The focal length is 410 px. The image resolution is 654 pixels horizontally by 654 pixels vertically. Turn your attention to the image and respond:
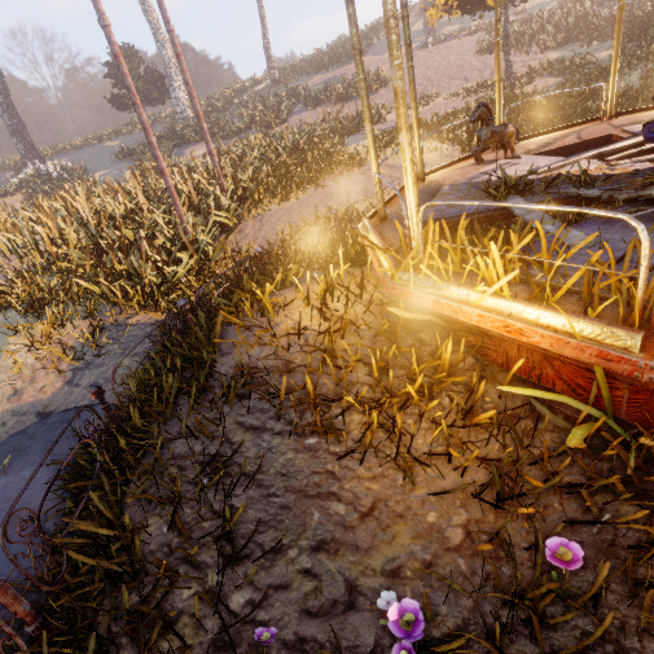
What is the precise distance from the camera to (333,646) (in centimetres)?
226

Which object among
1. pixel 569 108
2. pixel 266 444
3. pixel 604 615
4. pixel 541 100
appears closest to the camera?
pixel 604 615

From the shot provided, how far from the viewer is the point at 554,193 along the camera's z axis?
530cm

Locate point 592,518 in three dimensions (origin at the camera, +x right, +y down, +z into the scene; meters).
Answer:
(1.69, 1.23, 2.68)

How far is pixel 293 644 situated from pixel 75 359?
21.5 ft

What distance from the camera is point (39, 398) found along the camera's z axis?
22.9ft

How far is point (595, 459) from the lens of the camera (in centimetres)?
307

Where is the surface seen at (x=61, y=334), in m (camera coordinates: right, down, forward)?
(-4.94, 0.15, 7.44)

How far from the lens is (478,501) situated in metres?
2.93

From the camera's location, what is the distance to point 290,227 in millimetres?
9586

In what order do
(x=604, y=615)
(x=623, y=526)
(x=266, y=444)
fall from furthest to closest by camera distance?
(x=266, y=444) > (x=623, y=526) > (x=604, y=615)

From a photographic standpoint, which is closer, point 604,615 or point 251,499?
point 604,615

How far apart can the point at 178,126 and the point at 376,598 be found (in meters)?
37.8

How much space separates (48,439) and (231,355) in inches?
148

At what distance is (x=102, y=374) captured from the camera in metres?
7.10

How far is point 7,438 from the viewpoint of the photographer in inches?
253

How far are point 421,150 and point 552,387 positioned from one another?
477cm

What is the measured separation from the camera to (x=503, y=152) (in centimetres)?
770

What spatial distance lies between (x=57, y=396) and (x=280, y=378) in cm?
510

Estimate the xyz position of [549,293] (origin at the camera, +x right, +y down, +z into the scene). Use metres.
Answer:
(1.50, -0.22, 2.92)

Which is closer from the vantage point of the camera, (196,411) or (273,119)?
(196,411)

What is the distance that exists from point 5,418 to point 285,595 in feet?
21.8

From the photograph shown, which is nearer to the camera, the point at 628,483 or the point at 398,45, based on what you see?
the point at 628,483
